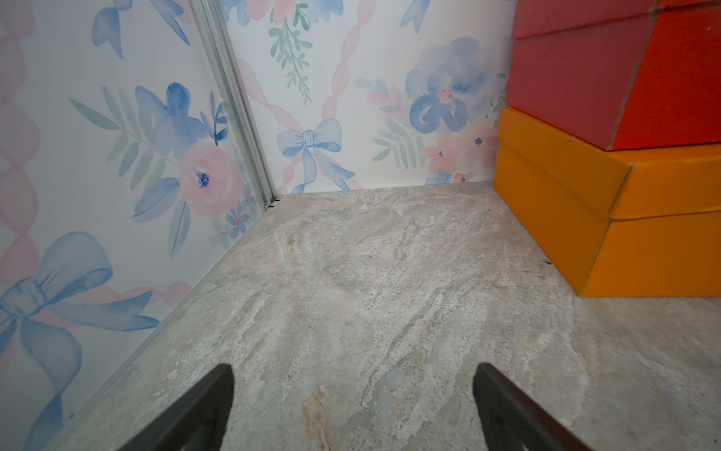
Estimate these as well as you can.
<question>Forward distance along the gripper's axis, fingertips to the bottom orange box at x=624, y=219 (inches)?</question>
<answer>Approximately 4.3in.</answer>
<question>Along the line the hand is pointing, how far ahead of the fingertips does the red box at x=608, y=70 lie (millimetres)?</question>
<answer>Close to 149mm.</answer>
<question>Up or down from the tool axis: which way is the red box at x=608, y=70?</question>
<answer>Move the gripper up.</answer>
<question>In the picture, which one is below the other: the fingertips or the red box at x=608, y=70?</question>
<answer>The fingertips appear below the red box at x=608, y=70 in the picture.</answer>
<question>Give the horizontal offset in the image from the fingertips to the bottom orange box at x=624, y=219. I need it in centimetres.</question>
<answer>Estimate: 20.1cm right.</answer>
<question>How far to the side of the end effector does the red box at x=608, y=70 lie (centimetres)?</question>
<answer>18.3cm right or so.</answer>
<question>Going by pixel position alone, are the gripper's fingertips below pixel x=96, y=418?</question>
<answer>No.</answer>
